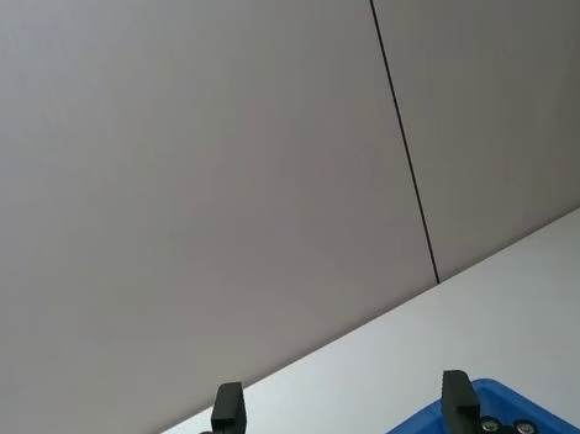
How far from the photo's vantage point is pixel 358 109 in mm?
563

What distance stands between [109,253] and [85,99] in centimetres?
14.2

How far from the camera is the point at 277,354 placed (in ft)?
1.815

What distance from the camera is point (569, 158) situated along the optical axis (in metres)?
0.704

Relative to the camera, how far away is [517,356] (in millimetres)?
457

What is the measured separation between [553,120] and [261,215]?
0.459m

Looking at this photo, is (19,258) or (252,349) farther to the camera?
(252,349)

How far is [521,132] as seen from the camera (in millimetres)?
662

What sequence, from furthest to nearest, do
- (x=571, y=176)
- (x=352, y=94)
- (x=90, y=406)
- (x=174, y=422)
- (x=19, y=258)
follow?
(x=571, y=176) > (x=352, y=94) > (x=174, y=422) > (x=90, y=406) > (x=19, y=258)

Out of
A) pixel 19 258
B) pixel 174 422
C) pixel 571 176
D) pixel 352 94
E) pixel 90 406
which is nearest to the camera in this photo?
pixel 19 258

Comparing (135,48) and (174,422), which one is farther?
(174,422)

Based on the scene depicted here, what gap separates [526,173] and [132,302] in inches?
21.70

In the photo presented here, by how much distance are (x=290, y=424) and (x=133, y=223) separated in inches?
9.56

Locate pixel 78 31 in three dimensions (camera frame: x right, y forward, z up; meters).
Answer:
(-0.188, 0.446, 0.166)

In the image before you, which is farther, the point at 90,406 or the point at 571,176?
the point at 571,176

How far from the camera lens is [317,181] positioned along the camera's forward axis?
54.9cm

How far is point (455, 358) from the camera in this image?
48.3 cm

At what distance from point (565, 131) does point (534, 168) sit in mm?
75

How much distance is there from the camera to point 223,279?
513 mm

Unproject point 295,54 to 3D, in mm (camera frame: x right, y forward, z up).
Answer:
(7, 528, 175)

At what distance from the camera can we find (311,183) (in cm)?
54.6

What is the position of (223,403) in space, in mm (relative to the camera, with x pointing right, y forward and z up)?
(-22, 165, -64)

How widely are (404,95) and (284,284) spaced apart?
26.8 cm
